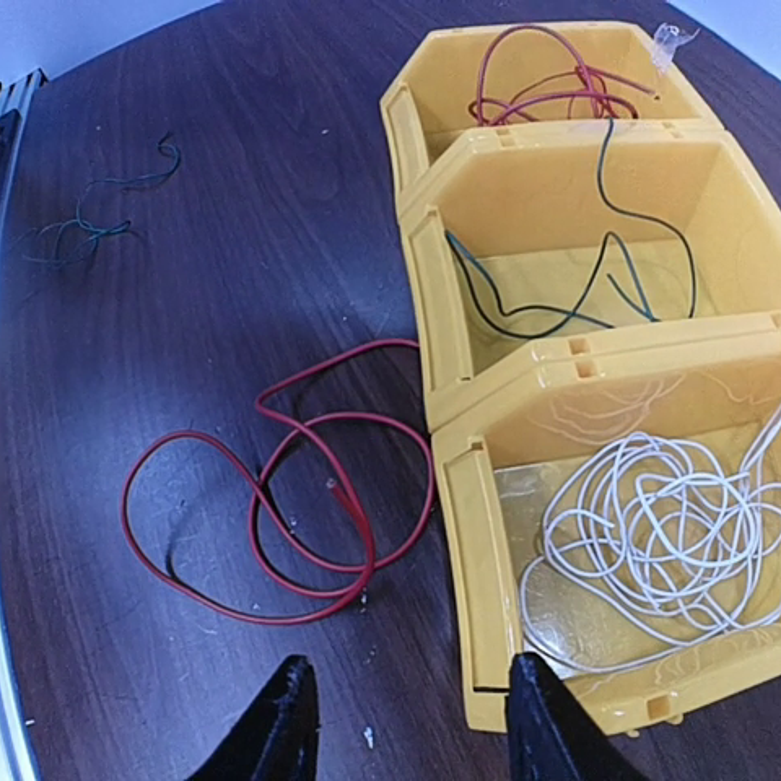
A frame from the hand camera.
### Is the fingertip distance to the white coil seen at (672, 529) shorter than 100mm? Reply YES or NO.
NO

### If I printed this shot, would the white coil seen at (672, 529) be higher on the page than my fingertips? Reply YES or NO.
YES

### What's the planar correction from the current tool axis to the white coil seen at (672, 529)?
right: 117mm, down: 59mm

